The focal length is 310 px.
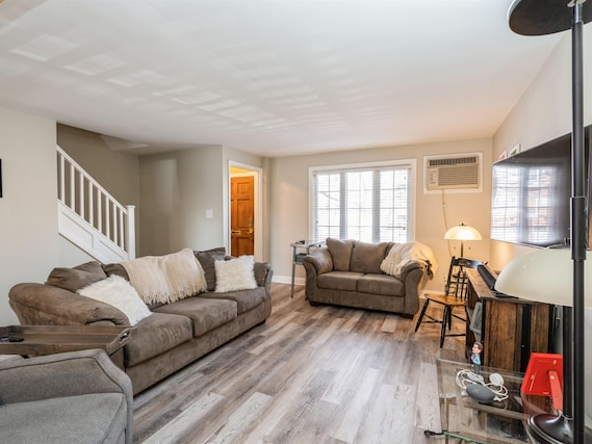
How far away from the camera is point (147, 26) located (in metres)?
1.68

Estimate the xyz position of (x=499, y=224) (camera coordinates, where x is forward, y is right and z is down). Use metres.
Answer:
(2.65, 1.70, 0.02)

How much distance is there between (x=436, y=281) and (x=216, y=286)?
3191 millimetres

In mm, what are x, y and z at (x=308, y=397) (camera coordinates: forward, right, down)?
(2118, 83, 1199)

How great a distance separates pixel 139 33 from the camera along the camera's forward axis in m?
1.74

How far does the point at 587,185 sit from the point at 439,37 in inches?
43.4

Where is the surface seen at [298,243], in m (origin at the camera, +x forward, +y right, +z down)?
(5.05, 0.03, 0.36)

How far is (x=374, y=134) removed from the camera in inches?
159

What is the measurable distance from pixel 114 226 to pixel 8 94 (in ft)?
6.10

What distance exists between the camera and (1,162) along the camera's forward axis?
289 cm

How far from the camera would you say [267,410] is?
6.46ft

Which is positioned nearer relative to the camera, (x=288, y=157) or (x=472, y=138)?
(x=472, y=138)

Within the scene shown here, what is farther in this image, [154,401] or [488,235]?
[488,235]

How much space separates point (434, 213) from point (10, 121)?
16.8 ft

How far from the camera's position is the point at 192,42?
183 cm

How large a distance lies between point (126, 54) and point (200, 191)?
9.59ft

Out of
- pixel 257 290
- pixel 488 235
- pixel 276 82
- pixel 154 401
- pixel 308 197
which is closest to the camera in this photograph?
pixel 154 401

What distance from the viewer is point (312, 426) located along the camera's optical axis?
1829 millimetres

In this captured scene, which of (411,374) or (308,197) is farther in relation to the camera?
(308,197)

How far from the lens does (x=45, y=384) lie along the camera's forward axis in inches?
51.2

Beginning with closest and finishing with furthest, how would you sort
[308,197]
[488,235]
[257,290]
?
[257,290], [488,235], [308,197]

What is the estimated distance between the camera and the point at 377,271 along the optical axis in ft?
14.4

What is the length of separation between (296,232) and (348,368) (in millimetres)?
3187
